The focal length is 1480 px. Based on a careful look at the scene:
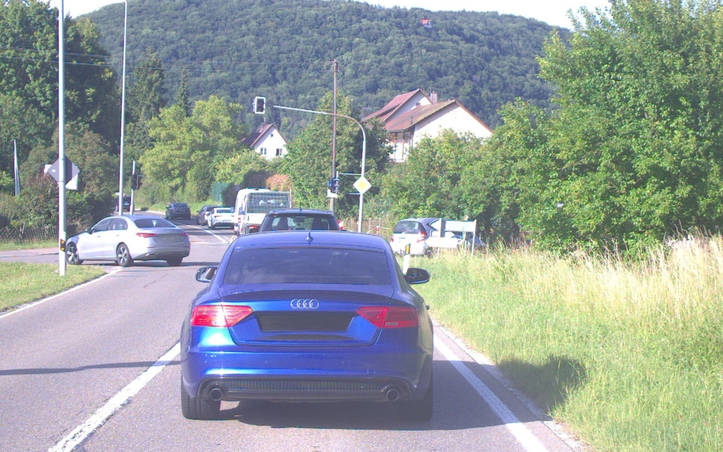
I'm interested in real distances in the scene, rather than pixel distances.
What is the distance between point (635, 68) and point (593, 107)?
1486 millimetres

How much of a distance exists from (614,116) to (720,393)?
19.0 metres

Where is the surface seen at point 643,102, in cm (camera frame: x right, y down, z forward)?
(575, -250, 3008)

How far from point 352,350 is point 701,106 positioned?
74.9 feet

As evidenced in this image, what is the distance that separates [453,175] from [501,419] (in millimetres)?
51646

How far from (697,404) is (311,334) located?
8.93 feet

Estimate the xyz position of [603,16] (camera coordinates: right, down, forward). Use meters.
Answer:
(5.14, -4.42, 31.37)

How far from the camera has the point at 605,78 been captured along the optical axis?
30.7m

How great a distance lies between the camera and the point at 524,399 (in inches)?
483

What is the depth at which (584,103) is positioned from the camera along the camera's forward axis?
3222cm

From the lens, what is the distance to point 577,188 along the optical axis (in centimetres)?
3025

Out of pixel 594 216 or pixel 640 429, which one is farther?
pixel 594 216

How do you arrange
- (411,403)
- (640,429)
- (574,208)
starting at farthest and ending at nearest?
(574,208) → (411,403) → (640,429)

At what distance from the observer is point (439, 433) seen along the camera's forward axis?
1043 cm

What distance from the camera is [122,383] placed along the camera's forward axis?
42.8 feet

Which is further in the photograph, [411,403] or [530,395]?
[530,395]

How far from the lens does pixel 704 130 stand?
29.5m

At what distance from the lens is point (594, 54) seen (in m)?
30.6

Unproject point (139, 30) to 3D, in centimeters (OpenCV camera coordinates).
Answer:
(-914, -797, 6072)

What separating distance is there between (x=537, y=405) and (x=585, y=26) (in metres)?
19.9

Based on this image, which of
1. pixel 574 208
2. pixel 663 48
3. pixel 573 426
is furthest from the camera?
pixel 574 208

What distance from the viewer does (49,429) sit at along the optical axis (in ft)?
33.4

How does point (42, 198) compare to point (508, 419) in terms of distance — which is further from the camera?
point (42, 198)
